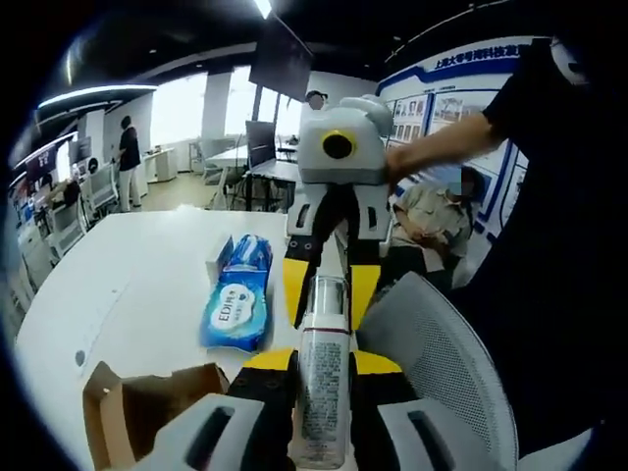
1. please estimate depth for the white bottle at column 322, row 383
0.3 feet or so.
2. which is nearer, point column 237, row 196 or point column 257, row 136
Point column 257, row 136 is the nearer one.
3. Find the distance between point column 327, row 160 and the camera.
About 0.5 feet from the camera.
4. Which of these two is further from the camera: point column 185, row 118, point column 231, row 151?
The farther one is point column 185, row 118.
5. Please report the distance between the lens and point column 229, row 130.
Its depth is about 11.2 feet.
